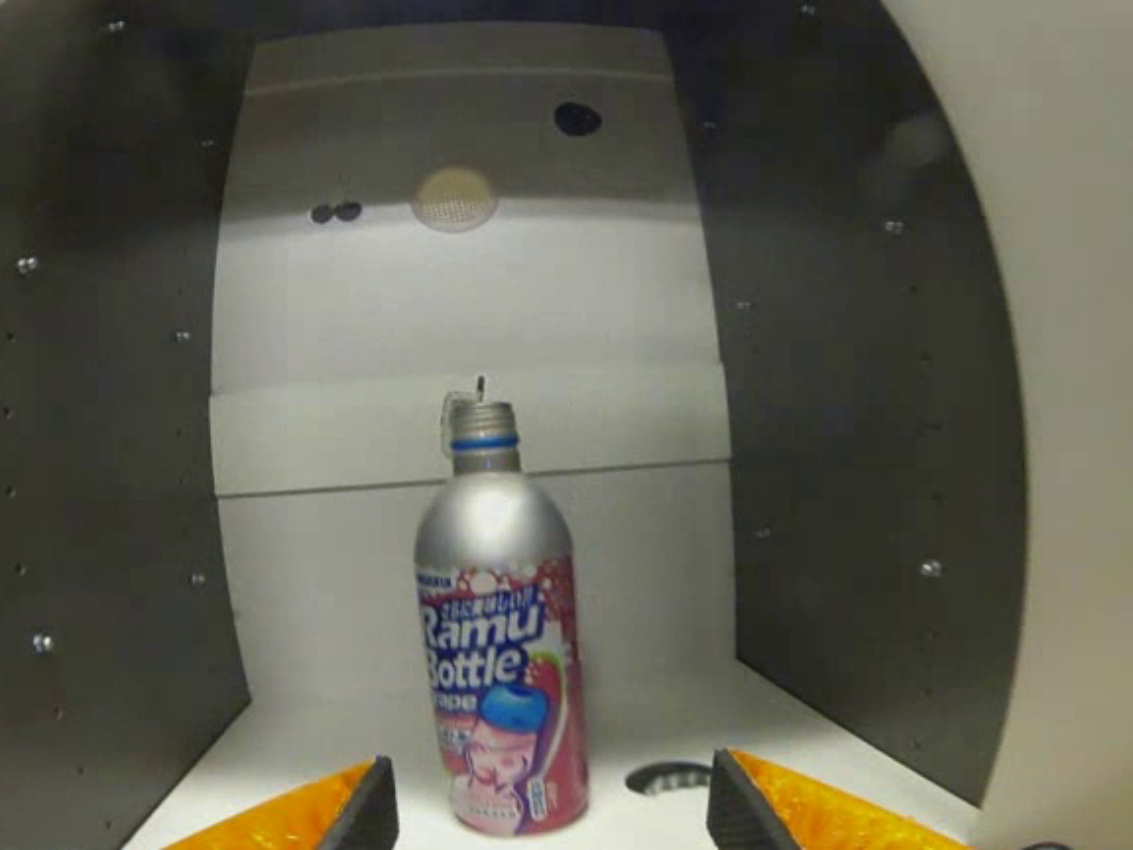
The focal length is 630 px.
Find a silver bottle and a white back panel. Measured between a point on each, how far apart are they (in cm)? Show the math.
Silver bottle: pixel (496, 640), depth ≈ 21.8 cm
White back panel: pixel (465, 290), depth ≈ 39.6 cm
Offset across the image ≈ 21.6 cm
Depth offset = 39.6 - 21.8 = 17.8 cm
Straight-line distance = √(offset across the image² + depth offset²) = √(21.6² + 17.8²) = 28.0 cm
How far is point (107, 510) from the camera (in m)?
0.235
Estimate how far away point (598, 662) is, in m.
0.416
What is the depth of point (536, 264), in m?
0.404
